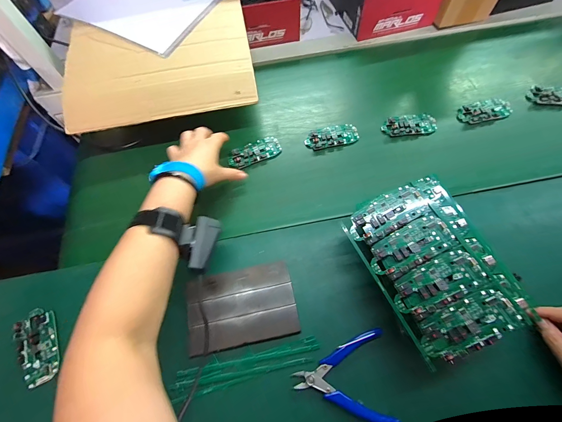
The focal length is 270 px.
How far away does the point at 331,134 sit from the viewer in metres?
0.503

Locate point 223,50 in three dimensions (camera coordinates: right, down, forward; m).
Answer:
(-0.107, -0.299, 0.500)

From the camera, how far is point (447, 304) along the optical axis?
293 mm

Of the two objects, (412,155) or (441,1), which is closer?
(412,155)

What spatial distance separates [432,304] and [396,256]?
6.3cm

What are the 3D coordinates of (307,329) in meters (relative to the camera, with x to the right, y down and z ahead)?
(0.036, 0.159, 0.359)

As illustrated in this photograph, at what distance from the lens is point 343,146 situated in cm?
49.9

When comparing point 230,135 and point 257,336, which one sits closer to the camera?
point 257,336

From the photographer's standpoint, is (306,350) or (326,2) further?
(326,2)

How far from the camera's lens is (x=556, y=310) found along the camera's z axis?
1.071 feet

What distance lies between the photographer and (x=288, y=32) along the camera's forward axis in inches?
23.93

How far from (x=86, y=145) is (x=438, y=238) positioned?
645mm

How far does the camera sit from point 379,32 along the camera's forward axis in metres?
0.612

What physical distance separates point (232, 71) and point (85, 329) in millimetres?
443

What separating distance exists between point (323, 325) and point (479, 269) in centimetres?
19.4

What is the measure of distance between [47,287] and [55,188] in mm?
406

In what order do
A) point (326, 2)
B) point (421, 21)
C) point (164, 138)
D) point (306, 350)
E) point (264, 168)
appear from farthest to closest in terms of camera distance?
point (326, 2)
point (421, 21)
point (164, 138)
point (264, 168)
point (306, 350)

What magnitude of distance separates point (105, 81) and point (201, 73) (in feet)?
0.542

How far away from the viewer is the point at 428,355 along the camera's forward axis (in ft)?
0.936

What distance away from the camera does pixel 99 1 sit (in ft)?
2.029

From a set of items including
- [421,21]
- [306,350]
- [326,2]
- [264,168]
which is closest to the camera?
[306,350]

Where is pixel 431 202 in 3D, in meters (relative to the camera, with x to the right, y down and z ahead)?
(0.184, -0.011, 0.330)

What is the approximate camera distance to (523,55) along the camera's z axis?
60.9 cm
